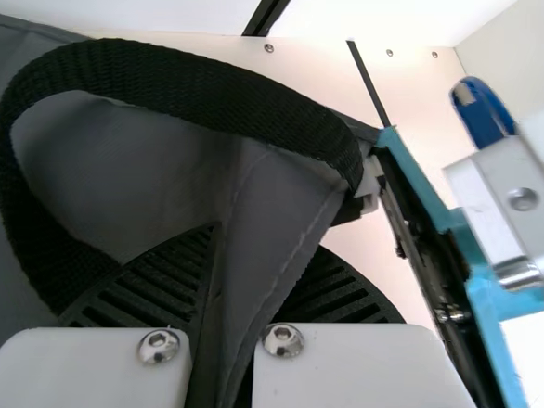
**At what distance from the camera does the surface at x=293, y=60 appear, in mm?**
509 millimeters

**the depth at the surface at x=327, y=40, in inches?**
21.9 inches

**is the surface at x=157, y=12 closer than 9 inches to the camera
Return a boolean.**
false

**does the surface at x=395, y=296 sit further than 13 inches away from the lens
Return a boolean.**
true

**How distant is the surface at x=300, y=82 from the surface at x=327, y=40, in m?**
0.110 meters

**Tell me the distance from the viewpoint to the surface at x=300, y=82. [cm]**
50.2 centimeters

